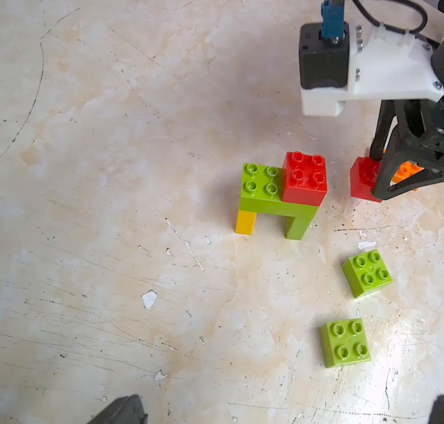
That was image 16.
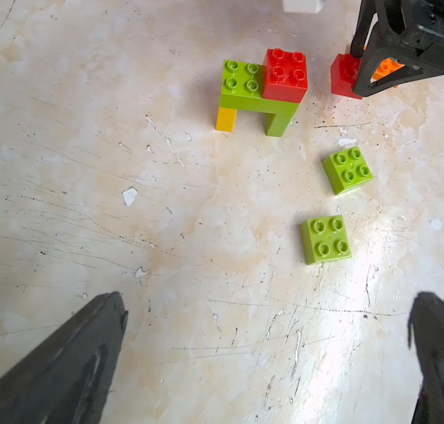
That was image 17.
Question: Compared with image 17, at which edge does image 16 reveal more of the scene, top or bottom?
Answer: top

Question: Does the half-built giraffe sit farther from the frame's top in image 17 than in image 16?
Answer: no

